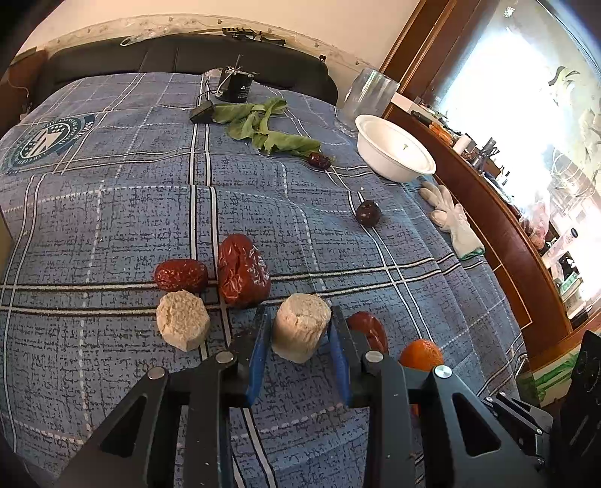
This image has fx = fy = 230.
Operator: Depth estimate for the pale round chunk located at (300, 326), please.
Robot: 10.2 cm
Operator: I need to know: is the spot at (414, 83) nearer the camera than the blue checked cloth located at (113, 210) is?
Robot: No
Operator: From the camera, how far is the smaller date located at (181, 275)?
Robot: 10.8 cm
